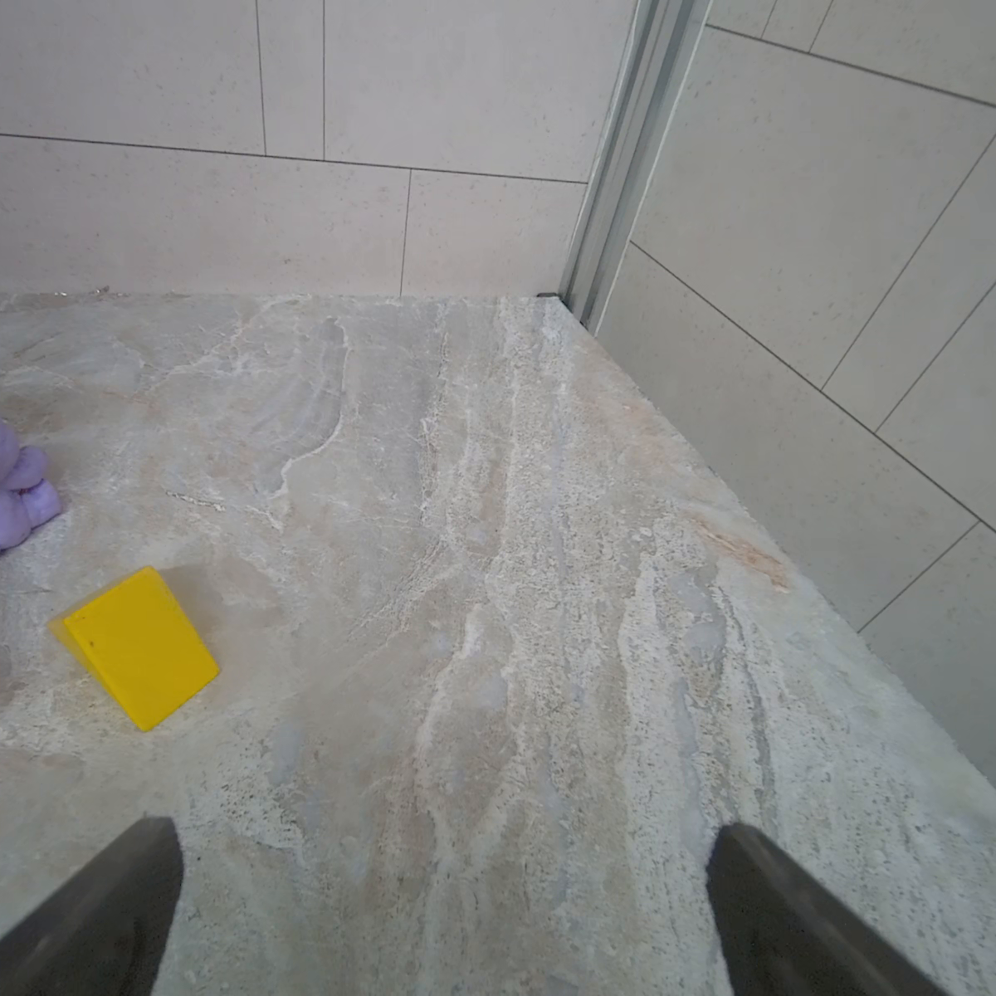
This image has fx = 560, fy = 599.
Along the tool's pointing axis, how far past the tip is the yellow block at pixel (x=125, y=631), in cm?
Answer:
around 7.8 centimeters
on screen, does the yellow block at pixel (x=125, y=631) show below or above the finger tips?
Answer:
above
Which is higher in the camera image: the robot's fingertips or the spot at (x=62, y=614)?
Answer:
the spot at (x=62, y=614)
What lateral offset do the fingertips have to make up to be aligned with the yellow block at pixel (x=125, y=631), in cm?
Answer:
left 10.5 centimeters
